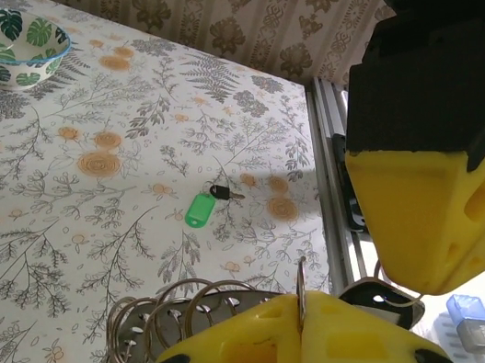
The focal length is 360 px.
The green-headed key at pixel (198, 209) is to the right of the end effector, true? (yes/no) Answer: No.
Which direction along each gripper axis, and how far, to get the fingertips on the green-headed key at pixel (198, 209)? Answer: Left by 10.3 cm, down by 11.7 cm, forward by 25.1 cm.
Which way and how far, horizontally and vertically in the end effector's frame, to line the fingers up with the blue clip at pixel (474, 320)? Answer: Right by 18.4 cm, down by 22.1 cm.
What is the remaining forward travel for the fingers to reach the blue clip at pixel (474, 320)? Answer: ~20.1 cm.
